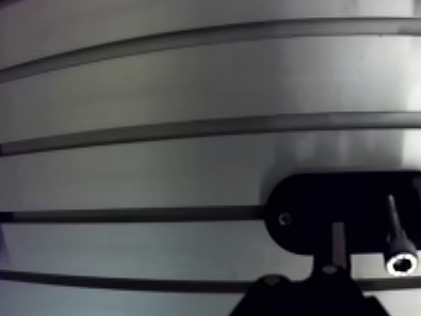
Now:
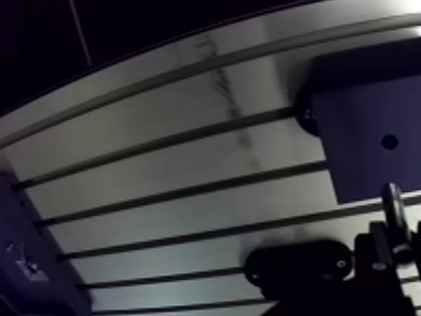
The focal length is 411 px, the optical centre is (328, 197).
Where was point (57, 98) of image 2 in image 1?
out of view
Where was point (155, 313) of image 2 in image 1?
[86, 288]
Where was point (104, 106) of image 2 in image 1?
out of view
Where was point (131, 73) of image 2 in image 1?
out of view
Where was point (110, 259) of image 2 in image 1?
[47, 166]
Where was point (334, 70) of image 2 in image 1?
out of view
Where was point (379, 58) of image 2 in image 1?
out of view
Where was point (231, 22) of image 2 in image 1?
out of view
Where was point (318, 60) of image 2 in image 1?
out of view
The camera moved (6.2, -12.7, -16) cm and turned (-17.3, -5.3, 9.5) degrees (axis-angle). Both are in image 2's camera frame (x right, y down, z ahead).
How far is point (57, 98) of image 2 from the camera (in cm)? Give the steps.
Same point in image 1: out of view, so can't triangulate
Estimated depth ≈ 27.6 cm
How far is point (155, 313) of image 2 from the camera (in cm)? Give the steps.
Same point in image 1: (86, 288)
Lens distortion: too large to triangulate
Estimated depth ≈ 44.4 cm
